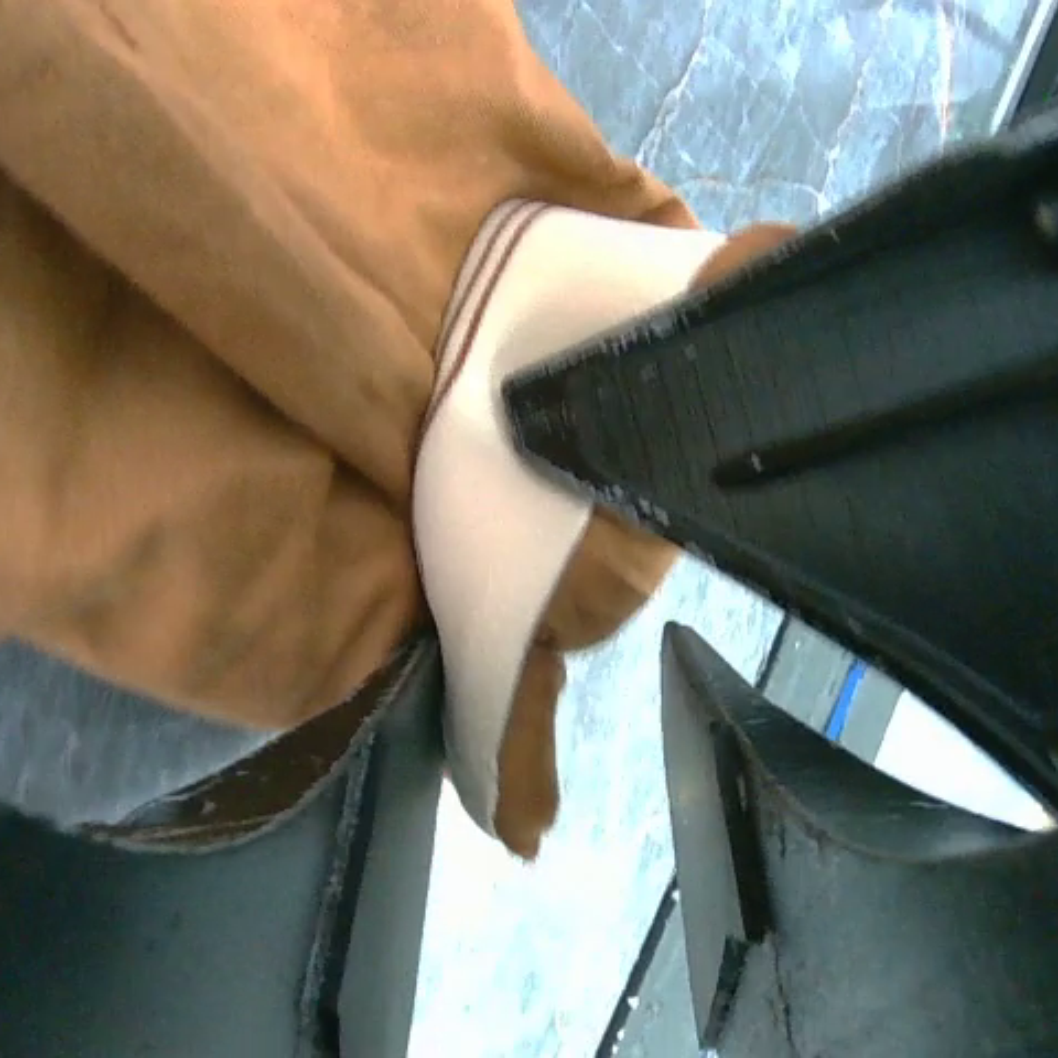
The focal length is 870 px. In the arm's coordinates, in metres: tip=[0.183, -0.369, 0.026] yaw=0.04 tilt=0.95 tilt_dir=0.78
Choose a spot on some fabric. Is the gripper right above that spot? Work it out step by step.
Fabric: pixel (159, 236)
Where the gripper would land: (484, 613)
Gap right in the image ≈ -0.058 m
Gap up in the image ≈ 0.065 m
Image right, in the arm's axes = (cos(yaw), sin(yaw)) = (cos(0.04), sin(0.04)) = (0.999, 0.040)
Image up, in the arm's axes = (-sin(yaw), cos(yaw)) = (-0.040, 0.999)
Move = gap right * image right + gap up * image up = -0.058 * (0.999, 0.040) + 0.065 * (-0.040, 0.999) = (-0.061, 0.063) m
Goal = tip + move = (0.183, -0.369) + (-0.061, 0.063) = (0.122, -0.306) m
Length of the move = sqrt((-0.061)^2 + 0.063^2) = 0.088 m
Lined up (within 0.02 m)? 0.088 >= 0.02, so no
